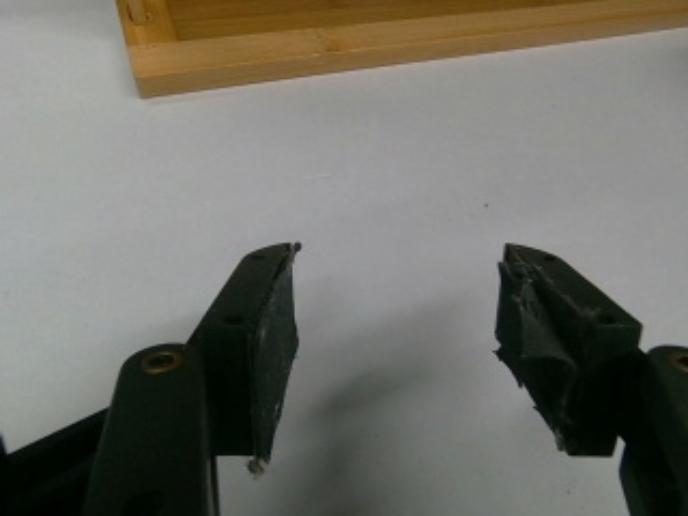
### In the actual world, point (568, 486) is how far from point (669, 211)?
about 12.1 cm

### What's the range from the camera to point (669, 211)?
about 17.8 cm

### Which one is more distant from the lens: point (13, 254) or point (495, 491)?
point (13, 254)

